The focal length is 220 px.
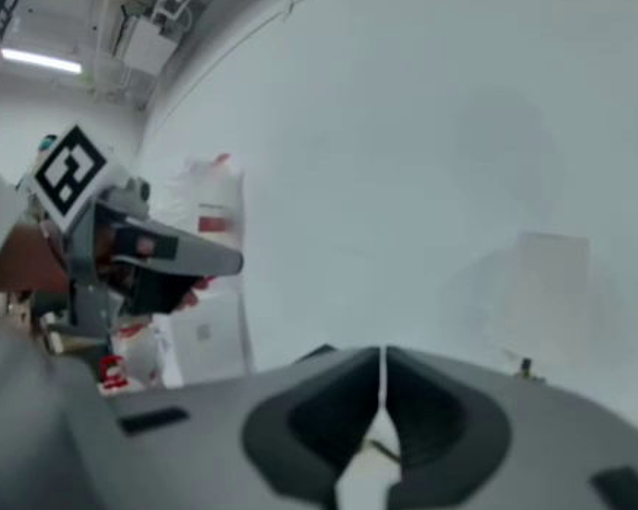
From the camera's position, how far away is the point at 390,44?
0.424 metres

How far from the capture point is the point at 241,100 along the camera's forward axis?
894 mm

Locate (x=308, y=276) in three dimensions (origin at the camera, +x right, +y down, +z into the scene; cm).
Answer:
(-3.1, 6.4, 65.9)

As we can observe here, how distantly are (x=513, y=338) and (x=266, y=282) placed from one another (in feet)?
2.409

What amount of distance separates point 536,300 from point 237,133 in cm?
112.7

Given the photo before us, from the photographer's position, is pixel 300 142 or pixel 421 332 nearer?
pixel 421 332

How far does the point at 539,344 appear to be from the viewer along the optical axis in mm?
183

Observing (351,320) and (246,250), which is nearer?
(351,320)

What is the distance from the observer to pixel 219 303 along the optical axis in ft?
2.739

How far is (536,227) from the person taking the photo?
272mm

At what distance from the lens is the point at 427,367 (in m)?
0.075

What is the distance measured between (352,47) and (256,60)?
588 mm

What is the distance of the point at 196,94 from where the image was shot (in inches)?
53.37

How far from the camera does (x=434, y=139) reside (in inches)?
15.24

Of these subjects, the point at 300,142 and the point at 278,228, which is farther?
the point at 278,228

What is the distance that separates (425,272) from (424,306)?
76mm

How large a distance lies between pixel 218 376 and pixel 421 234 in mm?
927

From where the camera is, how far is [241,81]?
910mm

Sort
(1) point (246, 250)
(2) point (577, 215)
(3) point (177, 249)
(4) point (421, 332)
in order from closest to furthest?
(3) point (177, 249) < (2) point (577, 215) < (4) point (421, 332) < (1) point (246, 250)

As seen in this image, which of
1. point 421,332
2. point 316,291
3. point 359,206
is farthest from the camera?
point 316,291

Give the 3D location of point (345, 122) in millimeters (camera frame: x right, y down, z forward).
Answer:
(56, -356, 534)

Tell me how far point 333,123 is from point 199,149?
102.0cm

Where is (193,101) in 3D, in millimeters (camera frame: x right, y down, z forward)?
(-975, -1066, 1379)
